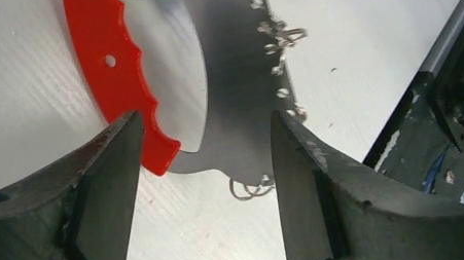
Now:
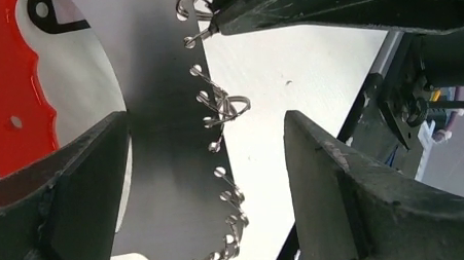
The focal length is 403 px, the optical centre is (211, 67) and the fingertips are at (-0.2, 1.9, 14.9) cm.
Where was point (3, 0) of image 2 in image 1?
out of view
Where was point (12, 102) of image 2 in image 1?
[106, 43]
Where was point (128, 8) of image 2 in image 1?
out of view
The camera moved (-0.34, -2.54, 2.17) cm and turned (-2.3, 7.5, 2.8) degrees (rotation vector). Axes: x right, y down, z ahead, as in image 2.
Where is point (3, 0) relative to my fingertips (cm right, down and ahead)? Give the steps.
Match in image 1: out of view, so can't triangulate
Estimated depth ≈ 13.5 cm
Right of the camera = (x - centre x) · depth / focal length = (3 - 211) · 13.5 / 403 = -7.0 cm
Down from the camera = (y - centre y) · depth / focal length = (0 - 67) · 13.5 / 403 = -2.2 cm
From the fingertips = (right, down, depth) - fingertips = (-7.0, -2.2, 13.5) - (-0.2, 1.9, 14.9) = (-6.8, -4.1, -1.4) cm
Between the fingers? no
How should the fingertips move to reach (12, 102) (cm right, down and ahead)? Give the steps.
Match in image 1: (106, 43)
Lens distortion: small
With the camera's turn undone = (106, 43) rotated by (2.3, -7.5, -2.8) degrees = (45, 32)
Parallax in y = 32 - 102 = -70 px
Pixels from centre = 32 - 67 = -35 px
Depth = (focal length · move down - pixels from centre · move ahead) / parallax = (403 · (-2.54) - (-35) · 2.17) / (-70) = (-1023.62 - (-75.95)) / (-70) = -947.67 / (-70) = 13.5 cm
Right of the camera = (x - centre x) · depth / focal length = (12 - 211) · 13.5 / 403 = -6.7 cm
Down from the camera = (y - centre y) · depth / focal length = (102 - 67) · 13.5 / 403 = 1.2 cm
From the fingertips = (right, down, depth) - fingertips = (-6.7, 1.2, 13.5) - (-0.2, 1.9, 14.9) = (-6.5, -0.7, -1.4) cm
Between the fingers? no
